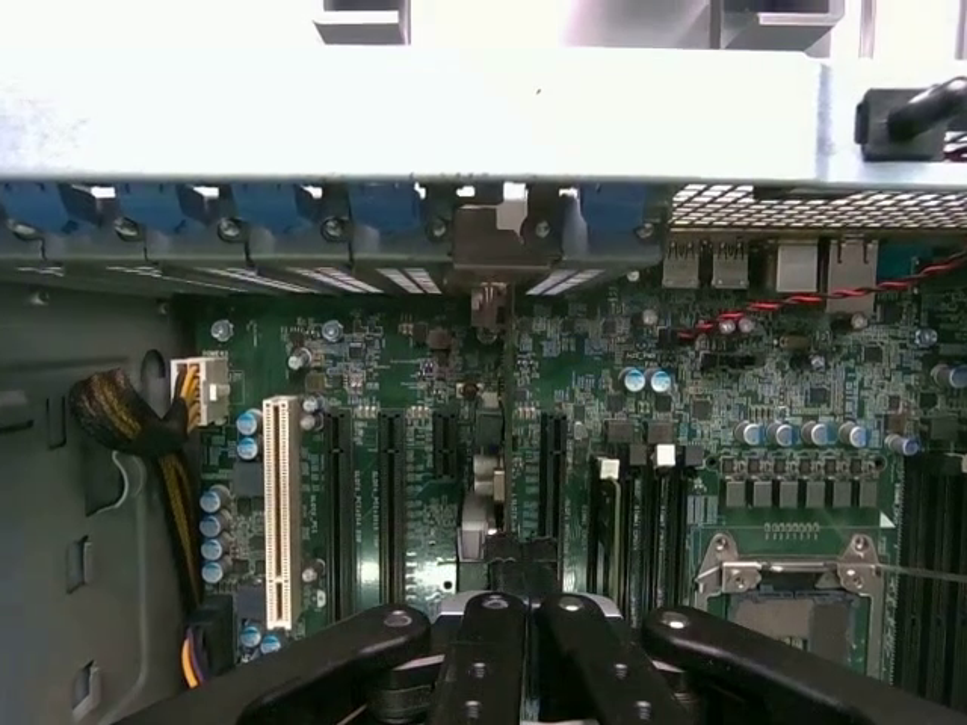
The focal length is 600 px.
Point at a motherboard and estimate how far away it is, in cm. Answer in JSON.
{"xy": [716, 467], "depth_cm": 23.0}
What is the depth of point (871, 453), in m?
0.231
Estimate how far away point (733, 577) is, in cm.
22.6
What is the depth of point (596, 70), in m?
0.075
